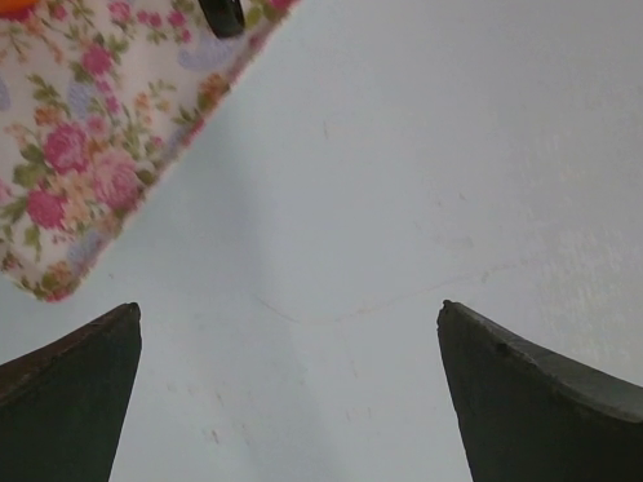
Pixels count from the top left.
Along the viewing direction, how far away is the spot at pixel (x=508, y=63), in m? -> 0.277m.
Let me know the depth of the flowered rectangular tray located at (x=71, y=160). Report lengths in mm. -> 294mm.
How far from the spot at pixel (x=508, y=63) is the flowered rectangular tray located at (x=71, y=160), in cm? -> 25.4cm.
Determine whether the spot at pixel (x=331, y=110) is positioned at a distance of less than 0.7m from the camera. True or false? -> True.
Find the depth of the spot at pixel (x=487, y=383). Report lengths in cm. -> 11.3cm.
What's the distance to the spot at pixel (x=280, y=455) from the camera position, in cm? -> 33.7cm.
